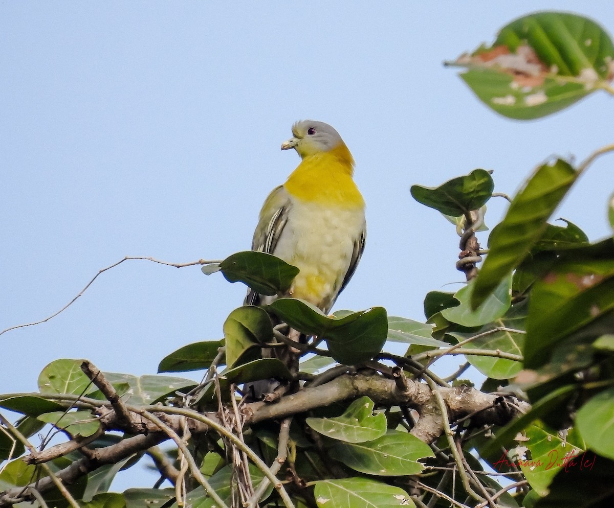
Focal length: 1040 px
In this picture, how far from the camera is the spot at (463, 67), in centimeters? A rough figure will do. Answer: 71 cm
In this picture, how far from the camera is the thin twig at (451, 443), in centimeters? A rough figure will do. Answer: 102 cm
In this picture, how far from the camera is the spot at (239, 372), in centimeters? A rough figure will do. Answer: 103 cm
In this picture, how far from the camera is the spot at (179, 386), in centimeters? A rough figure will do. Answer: 108 cm
